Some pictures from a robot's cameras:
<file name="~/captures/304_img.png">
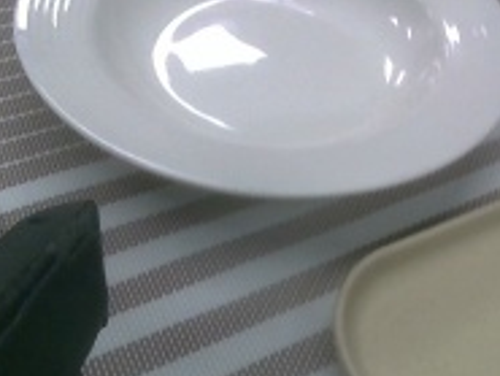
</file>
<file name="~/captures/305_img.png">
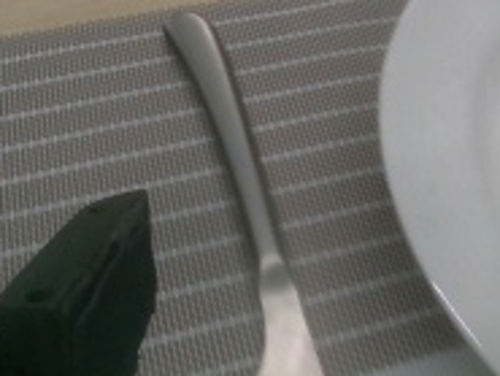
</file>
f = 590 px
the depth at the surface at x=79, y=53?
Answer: 216 millimetres
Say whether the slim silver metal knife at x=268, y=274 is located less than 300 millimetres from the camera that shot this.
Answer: yes
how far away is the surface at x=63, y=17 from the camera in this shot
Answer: 253 millimetres
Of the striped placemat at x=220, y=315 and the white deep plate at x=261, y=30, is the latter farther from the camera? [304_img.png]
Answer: yes
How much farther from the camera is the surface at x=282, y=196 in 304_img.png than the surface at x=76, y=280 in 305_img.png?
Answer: 114 millimetres
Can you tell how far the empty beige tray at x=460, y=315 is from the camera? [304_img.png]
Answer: 199 millimetres
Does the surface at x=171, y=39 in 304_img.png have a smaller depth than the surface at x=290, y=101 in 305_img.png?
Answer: no
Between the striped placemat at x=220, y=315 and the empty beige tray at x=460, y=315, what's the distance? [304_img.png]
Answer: 83 millimetres
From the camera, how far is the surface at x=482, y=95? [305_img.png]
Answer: 182 millimetres
